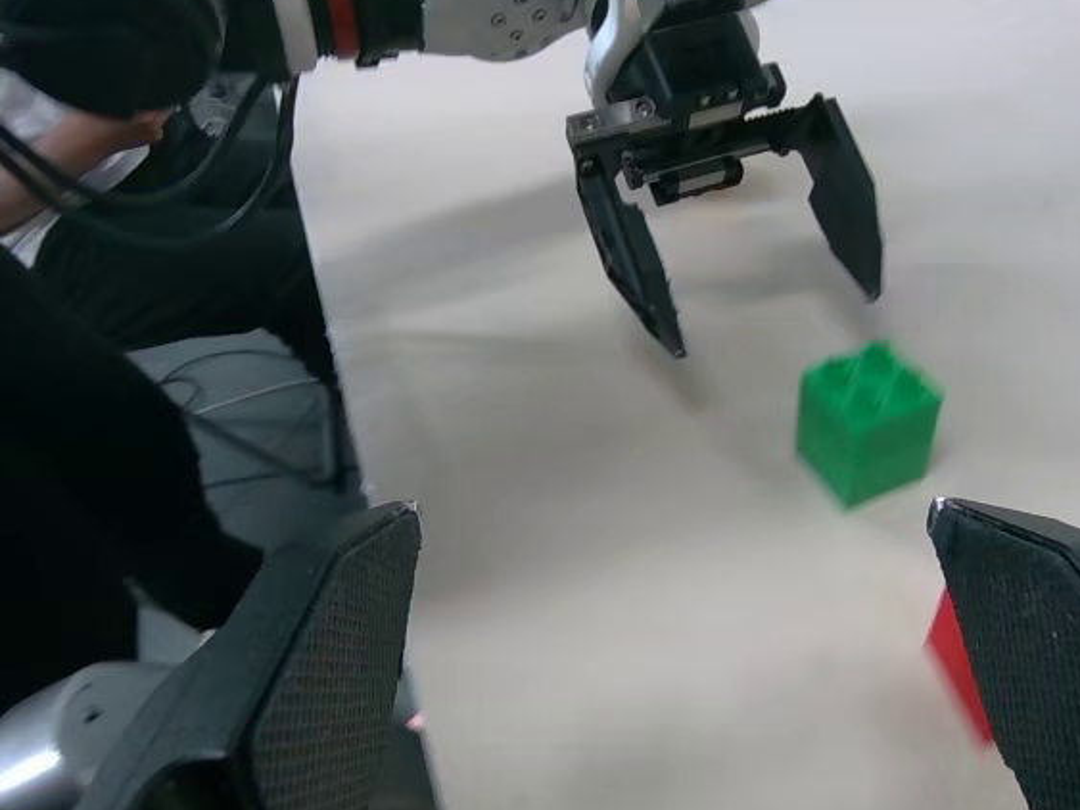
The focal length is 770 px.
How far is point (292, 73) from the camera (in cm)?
28.2
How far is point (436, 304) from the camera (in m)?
0.341
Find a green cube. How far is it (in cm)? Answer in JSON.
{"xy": [868, 417], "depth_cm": 21.7}
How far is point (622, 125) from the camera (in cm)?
25.5
